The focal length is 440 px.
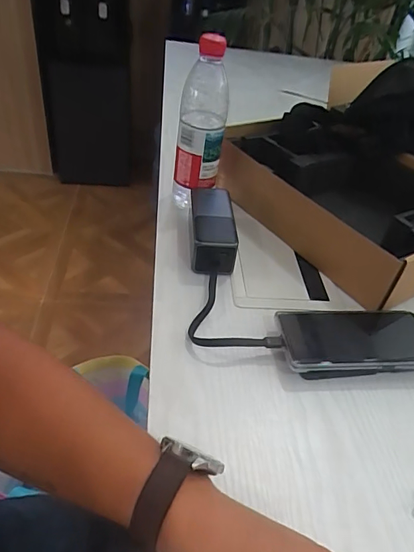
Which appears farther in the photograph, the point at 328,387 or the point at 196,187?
the point at 196,187

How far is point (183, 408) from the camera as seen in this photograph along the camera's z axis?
400mm

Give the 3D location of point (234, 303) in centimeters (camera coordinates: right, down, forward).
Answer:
(3.2, 3.1, 50.3)

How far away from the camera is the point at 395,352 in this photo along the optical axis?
0.446m

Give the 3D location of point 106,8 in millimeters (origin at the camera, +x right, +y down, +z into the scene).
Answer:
(-291, -775, 1276)

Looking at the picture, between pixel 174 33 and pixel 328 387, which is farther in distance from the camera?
pixel 174 33

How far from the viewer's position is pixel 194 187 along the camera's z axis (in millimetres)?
587

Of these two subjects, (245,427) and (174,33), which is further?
(174,33)

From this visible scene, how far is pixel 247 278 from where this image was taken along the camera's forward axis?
53.0 cm

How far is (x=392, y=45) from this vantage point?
5.891ft

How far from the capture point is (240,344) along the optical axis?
43.4cm

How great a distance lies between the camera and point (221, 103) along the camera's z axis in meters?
0.547

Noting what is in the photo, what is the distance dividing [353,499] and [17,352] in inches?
11.37

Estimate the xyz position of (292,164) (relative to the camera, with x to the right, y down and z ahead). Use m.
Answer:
(0.126, -0.165, 0.644)

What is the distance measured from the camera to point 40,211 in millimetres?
1653

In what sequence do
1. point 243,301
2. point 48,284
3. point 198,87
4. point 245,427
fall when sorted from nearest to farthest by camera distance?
point 245,427, point 243,301, point 198,87, point 48,284

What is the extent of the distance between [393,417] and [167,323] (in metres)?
0.241

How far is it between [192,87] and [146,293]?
89.8cm

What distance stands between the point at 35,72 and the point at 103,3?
44.9 cm

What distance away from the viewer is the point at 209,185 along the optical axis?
23.78 inches

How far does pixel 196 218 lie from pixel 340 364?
23.9 cm

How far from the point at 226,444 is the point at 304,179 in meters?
0.445

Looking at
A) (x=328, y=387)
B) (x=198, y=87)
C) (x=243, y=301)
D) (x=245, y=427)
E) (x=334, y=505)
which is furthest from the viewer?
(x=198, y=87)
